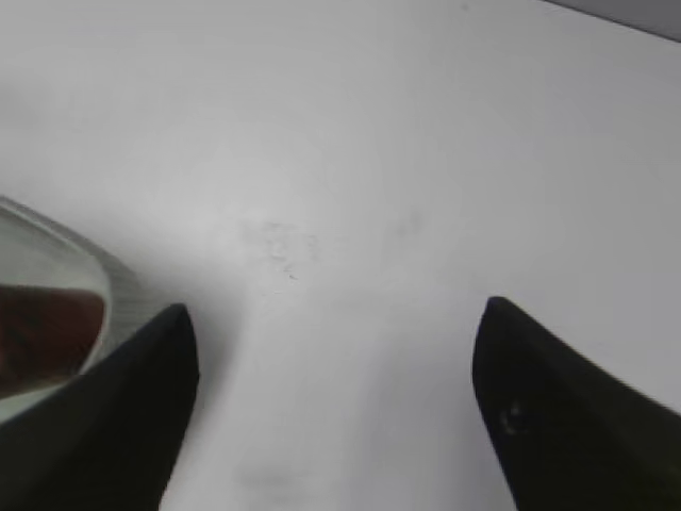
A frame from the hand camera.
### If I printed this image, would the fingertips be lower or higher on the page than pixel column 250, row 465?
higher

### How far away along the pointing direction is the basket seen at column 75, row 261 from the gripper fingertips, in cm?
27.5cm

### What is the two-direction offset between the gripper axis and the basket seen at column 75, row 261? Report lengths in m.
0.202m to the left; 0.116m down

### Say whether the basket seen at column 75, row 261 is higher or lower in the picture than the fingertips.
higher

